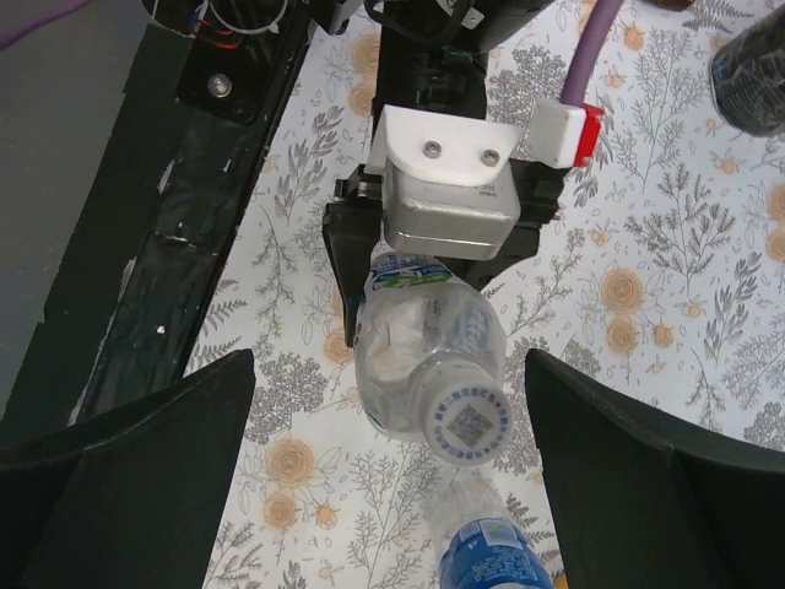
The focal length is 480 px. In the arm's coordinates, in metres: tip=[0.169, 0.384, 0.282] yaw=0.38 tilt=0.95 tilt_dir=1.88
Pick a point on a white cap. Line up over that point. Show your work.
White cap: pixel (464, 416)
Where the gripper would land: (380, 356)
Gap right in the picture ≈ 0.023 m
Gap up in the picture ≈ -0.017 m
Picture right, in the arm's axes = (cos(yaw), sin(yaw)) = (cos(0.38), sin(0.38)) = (0.929, 0.371)
Picture up, in the arm's axes = (-sin(yaw), cos(yaw)) = (-0.371, 0.929)
Move = gap right × picture right + gap up × picture up = 0.023 × (0.929, 0.371) + (-0.017) × (-0.371, 0.929) = (0.028, -0.007) m
Target = tip + move = (0.169, 0.384) + (0.028, -0.007) = (0.197, 0.377) m
Length of the move = √(0.028² + (-0.007)²) = 0.029 m
Lined up before moving (within 0.02 m)? 0.029 ≥ 0.02, so no
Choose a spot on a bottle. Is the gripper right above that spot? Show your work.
Bottle: pixel (429, 342)
Where the gripper would land: (380, 356)
Gap right in the picture ≈ 0.018 m
Gap up in the picture ≈ 0.006 m
Picture right, in the arm's axes = (cos(yaw), sin(yaw)) = (cos(0.38), sin(0.38)) = (0.929, 0.371)
Picture up, in the arm's axes = (-sin(yaw), cos(yaw)) = (-0.371, 0.929)
Move = gap right × picture right + gap up × picture up = 0.018 × (0.929, 0.371) + 0.006 × (-0.371, 0.929) = (0.014, 0.012) m
Target = tip + move = (0.169, 0.384) + (0.014, 0.012) = (0.183, 0.396) m
Length of the move = √(0.014² + 0.012²) = 0.018 m
Lined up (within 0.02 m)? 0.018 < 0.02, so yes
